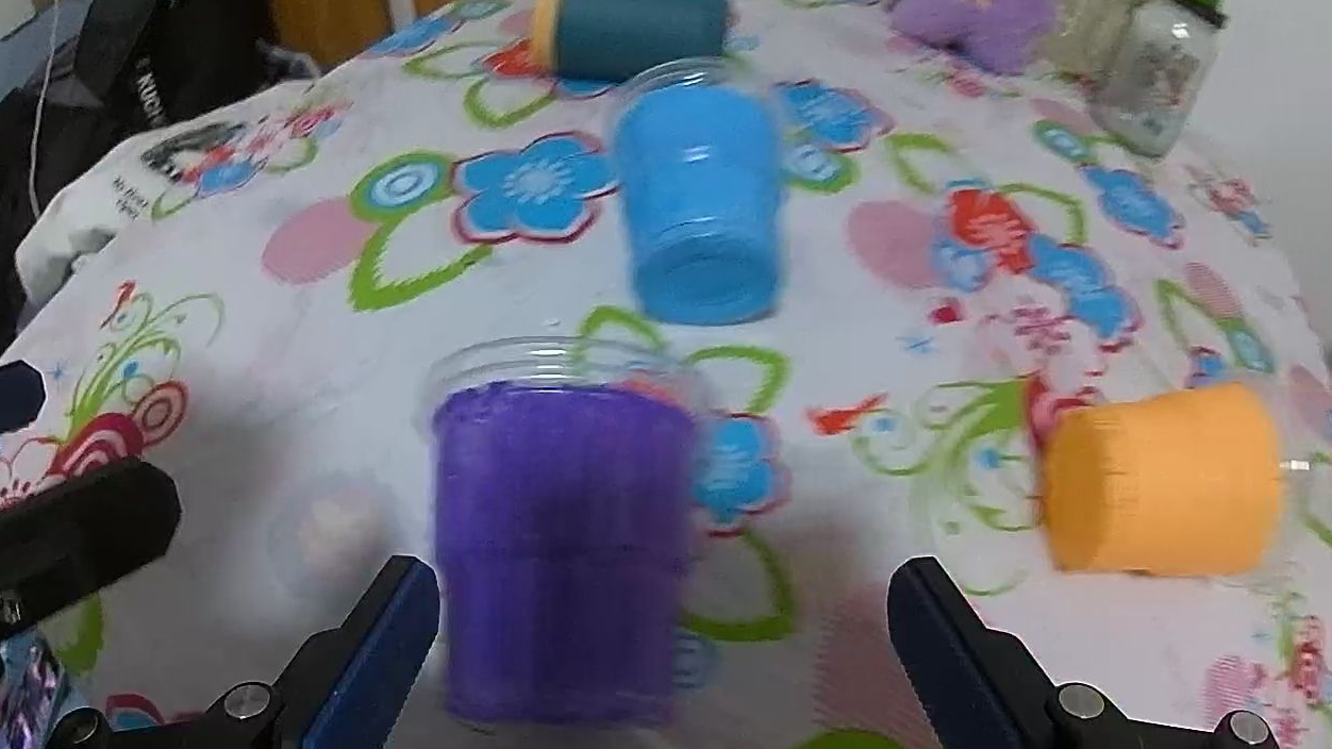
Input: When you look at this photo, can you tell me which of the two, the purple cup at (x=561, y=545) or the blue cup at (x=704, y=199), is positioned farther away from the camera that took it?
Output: blue cup
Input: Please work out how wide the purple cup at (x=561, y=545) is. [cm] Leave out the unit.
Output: 5.9
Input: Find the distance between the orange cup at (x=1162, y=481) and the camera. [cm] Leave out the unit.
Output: 14.8
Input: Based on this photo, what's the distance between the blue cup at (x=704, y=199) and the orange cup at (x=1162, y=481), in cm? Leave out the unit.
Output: 16.9
